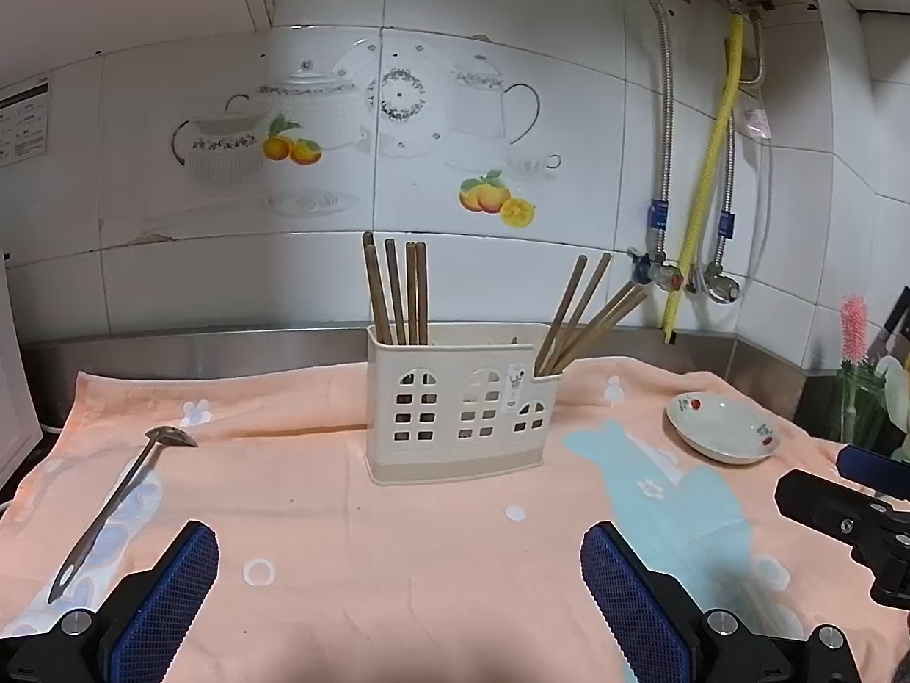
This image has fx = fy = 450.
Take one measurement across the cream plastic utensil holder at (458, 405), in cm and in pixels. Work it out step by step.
Physical size ~ 15.5 cm
Opposite edges: (460, 324), (465, 478)
Apparent size = sqrt((465 - 460)**2 + (478 - 324)**2) = 154 px
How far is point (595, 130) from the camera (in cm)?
46.8
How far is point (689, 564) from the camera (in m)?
0.328
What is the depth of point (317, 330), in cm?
50.1
